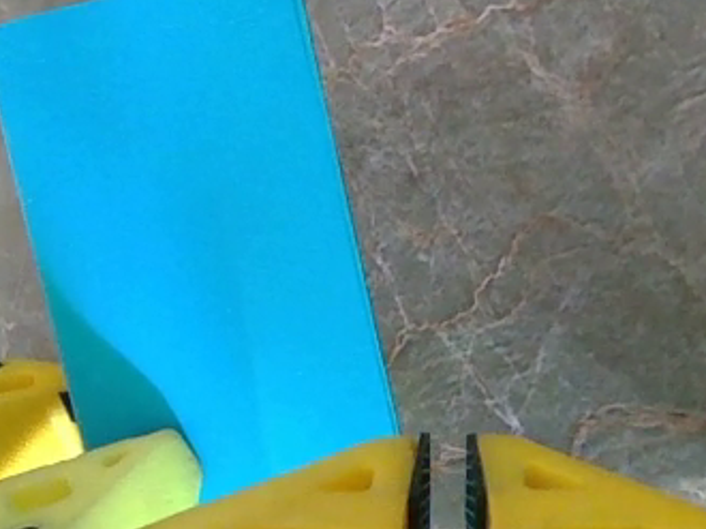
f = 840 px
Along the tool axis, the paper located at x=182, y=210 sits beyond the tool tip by 7 cm.
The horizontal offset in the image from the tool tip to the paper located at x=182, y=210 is 5 cm left.
